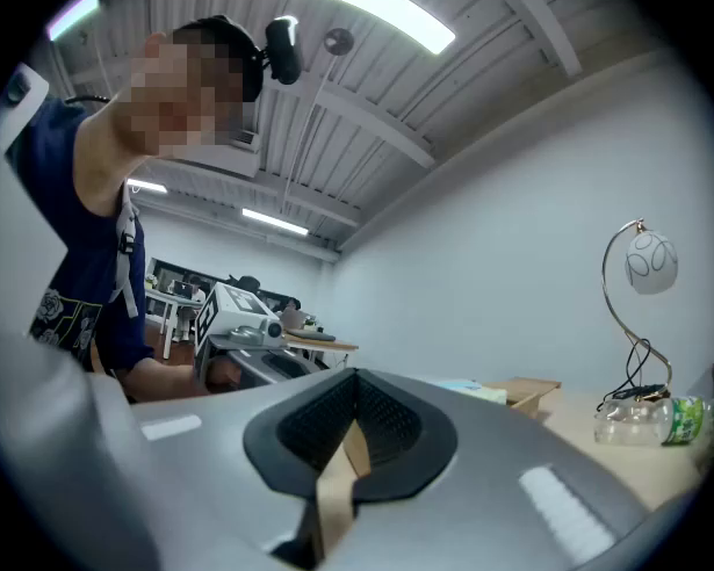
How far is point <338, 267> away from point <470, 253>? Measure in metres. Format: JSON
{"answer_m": 2.88}
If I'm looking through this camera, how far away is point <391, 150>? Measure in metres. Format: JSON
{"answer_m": 1.88}
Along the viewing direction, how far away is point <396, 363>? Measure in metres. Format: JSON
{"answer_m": 1.67}
